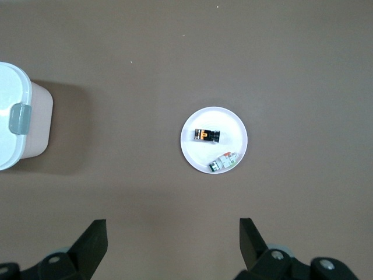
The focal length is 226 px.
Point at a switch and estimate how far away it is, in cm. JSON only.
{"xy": [207, 135], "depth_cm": 60.4}
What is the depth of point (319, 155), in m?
0.637
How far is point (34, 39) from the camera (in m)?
0.644
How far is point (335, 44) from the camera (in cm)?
64.1
